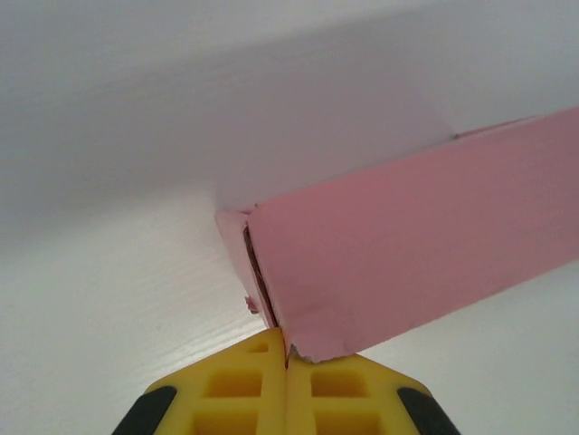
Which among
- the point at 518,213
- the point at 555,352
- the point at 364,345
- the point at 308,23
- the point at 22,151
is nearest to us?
the point at 364,345

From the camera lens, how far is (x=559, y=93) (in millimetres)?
236

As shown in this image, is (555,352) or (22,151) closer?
(22,151)

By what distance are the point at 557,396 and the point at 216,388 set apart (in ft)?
0.998

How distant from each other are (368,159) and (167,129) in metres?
0.108

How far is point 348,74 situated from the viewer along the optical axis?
0.634 feet

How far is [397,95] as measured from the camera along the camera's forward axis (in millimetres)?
203

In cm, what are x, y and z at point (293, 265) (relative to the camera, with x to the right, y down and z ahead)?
(0.2, 1.3, 9.5)

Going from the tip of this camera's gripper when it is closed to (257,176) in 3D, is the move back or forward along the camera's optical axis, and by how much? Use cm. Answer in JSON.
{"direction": "forward", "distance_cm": 9.1}

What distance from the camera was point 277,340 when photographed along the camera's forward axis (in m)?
0.084

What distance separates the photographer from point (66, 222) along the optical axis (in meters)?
0.161

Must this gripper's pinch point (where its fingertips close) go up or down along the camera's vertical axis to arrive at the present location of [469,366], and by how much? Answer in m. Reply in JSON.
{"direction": "down", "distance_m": 0.064}

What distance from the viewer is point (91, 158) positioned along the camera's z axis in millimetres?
161

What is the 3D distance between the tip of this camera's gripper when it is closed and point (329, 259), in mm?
25

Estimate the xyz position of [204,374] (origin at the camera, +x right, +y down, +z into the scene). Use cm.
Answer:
(-1.6, 3.0, 6.8)

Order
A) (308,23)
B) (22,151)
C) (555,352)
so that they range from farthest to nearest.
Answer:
(555,352)
(308,23)
(22,151)

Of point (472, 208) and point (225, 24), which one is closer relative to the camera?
point (472, 208)

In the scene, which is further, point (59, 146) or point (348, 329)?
point (59, 146)

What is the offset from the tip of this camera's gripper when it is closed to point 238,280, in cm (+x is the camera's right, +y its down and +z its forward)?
(-2.7, -0.2, 9.2)

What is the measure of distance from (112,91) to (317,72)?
10.1 cm

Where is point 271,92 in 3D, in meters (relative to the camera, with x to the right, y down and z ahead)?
(-0.008, -0.064, 0.182)

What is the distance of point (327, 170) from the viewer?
195mm

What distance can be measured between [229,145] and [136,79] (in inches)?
2.04

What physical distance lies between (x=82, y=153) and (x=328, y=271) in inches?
5.13

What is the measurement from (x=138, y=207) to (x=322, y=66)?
11.9cm

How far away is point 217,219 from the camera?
173 mm

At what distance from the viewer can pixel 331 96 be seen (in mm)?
191
